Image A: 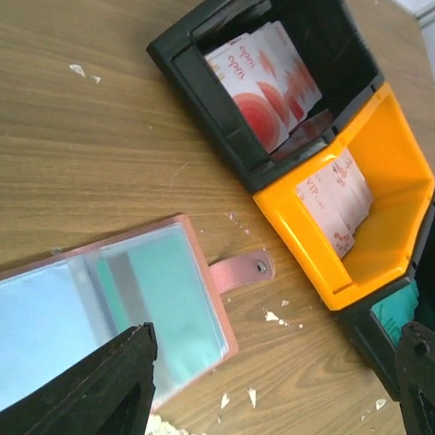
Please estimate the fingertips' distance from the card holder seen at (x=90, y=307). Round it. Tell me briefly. The gap is 5 in.
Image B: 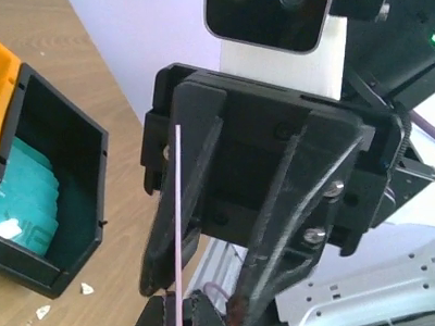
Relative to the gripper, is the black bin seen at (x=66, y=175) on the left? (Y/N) Y.
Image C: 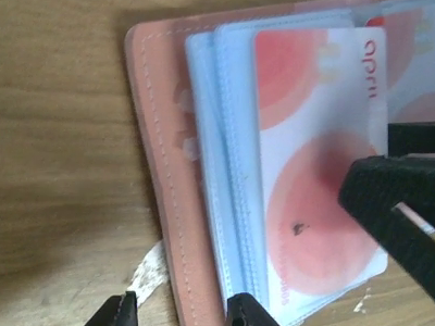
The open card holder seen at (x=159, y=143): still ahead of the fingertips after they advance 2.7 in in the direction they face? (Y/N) N.
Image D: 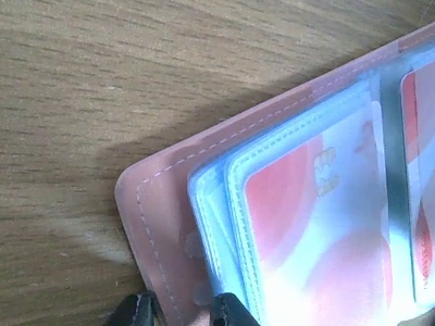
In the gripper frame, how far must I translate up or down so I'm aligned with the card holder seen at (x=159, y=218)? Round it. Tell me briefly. A correction of 1 in up.
